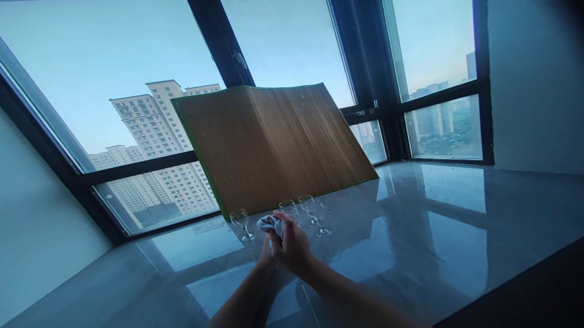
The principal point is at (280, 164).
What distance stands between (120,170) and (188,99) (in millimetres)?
599

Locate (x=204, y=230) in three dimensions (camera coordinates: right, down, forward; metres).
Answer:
(-0.432, 0.501, 0.806)

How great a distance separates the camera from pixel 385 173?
107.9 cm

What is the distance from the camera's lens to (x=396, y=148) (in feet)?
3.22

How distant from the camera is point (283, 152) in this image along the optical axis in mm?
719

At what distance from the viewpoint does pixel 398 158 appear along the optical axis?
1.02 m

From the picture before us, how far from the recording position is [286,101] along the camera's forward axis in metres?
0.78

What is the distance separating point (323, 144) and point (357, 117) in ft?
1.11

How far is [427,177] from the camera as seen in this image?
0.98m

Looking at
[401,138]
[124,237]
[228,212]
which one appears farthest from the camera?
[401,138]

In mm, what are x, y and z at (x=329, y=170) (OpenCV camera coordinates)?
(260, 41, 753)

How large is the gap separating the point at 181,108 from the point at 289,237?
0.85m

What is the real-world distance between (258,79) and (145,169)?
3.092ft

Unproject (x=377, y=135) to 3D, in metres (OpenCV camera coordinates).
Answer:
(0.690, -0.274, 1.006)

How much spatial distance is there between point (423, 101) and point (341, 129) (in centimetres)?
52.1

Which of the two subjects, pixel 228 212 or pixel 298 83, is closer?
pixel 228 212

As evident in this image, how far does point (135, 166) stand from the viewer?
2.412 feet

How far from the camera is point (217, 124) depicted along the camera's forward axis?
2.292 ft

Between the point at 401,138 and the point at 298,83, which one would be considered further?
the point at 401,138

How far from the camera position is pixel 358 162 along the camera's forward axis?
0.80m

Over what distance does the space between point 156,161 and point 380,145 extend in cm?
141.8

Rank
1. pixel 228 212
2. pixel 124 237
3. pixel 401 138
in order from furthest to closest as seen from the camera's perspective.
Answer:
pixel 401 138
pixel 124 237
pixel 228 212
